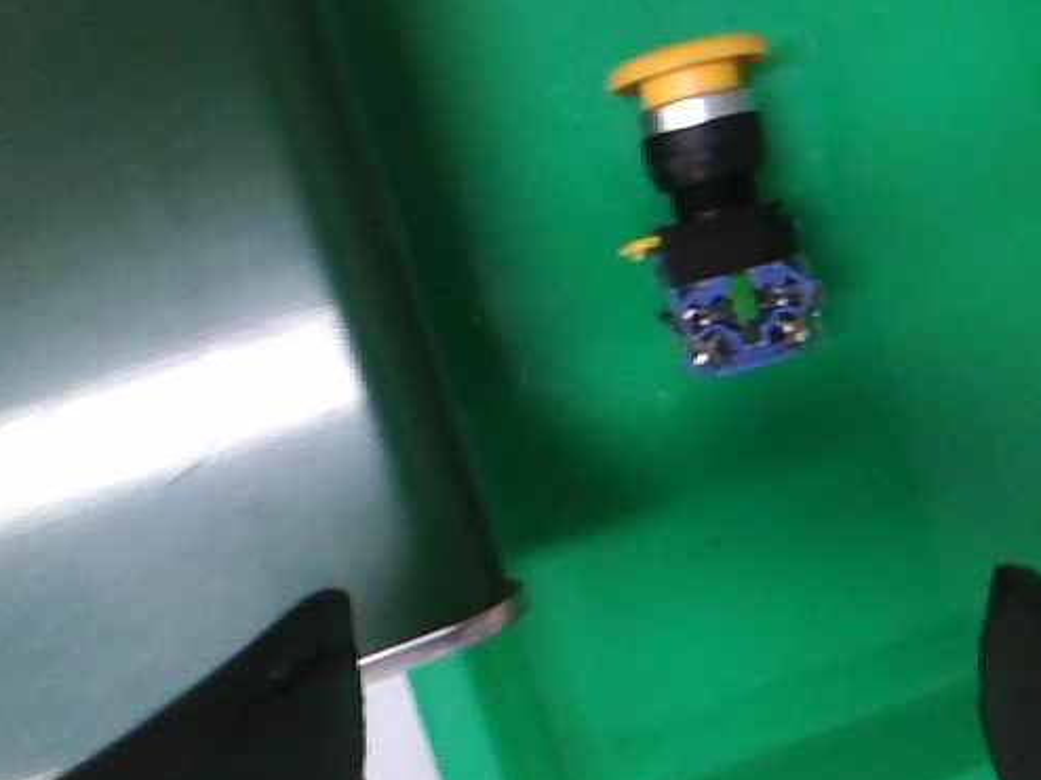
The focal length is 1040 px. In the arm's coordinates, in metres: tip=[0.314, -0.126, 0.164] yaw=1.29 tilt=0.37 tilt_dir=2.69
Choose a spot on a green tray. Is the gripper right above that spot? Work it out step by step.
Green tray: at (1008, 211)
Spot straight below the gripper: (647, 504)
Offset right in the image ≈ 0.097 m
Offset up in the image ≈ 0.073 m
Image right, in the arm's axes = (cos(yaw), sin(yaw)) = (cos(1.29), sin(1.29)) = (0.277, 0.961)
Image up, in the arm's axes = (-sin(yaw), cos(yaw)) = (-0.961, 0.277)
Move = offset right · image right + offset up · image up = 0.097 · (0.277, 0.961) + 0.073 · (-0.961, 0.277) = (-0.043, 0.113) m
Goal = tip + move = (0.314, -0.126) + (-0.043, 0.113) = (0.271, -0.013) m
Distance to move = √((-0.043)² + 0.113²) = 0.121 m
Lined up (within 0.02 m)? 0.121 ≥ 0.02, so no
